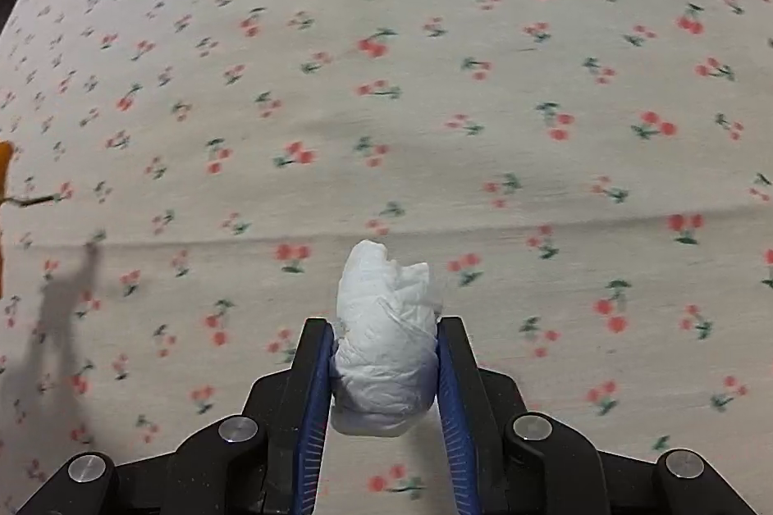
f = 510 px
1. The white tissue: how wide?
Approx. 0.023 m
2. So how far away from us is the white tissue in this picture?
Approx. 0.114 m
